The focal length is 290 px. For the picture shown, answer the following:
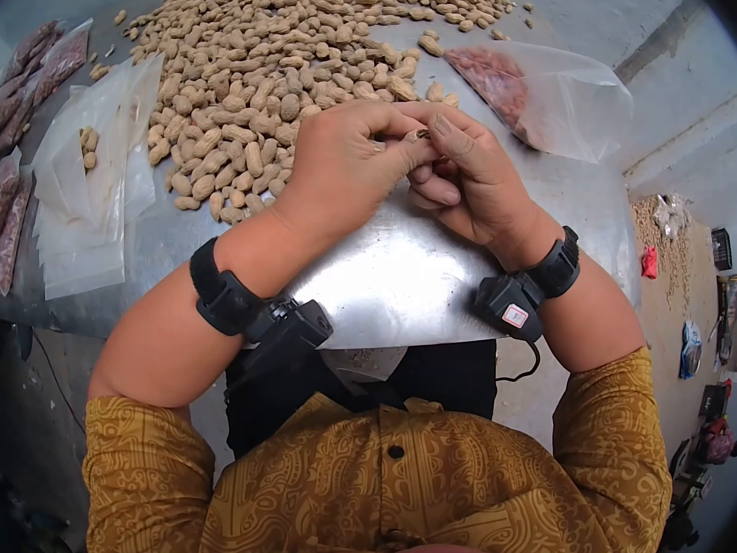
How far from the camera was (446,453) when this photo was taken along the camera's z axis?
0.20 m

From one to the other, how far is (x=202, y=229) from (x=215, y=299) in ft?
0.36

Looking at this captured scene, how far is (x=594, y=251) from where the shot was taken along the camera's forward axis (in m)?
0.28

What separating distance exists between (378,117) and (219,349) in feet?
0.60

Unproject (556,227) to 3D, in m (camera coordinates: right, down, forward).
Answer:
(0.151, -0.039, 0.198)

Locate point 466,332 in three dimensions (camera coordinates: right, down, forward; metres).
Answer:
(0.089, 0.051, 0.254)

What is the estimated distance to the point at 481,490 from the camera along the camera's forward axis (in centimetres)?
15.1

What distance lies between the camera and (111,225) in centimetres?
20.8

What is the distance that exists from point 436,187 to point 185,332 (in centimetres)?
19.7

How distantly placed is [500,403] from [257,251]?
4.002 feet

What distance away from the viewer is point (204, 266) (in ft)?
0.54

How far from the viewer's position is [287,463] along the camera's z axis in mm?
186

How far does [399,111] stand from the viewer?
16.9cm

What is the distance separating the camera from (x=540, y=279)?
206 mm

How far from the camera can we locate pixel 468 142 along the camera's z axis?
0.16 m

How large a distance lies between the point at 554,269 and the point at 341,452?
0.22 metres

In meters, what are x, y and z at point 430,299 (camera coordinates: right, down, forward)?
(0.054, 0.020, 0.249)

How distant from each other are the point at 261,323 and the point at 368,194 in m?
0.11

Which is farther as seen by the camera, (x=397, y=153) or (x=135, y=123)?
(x=135, y=123)
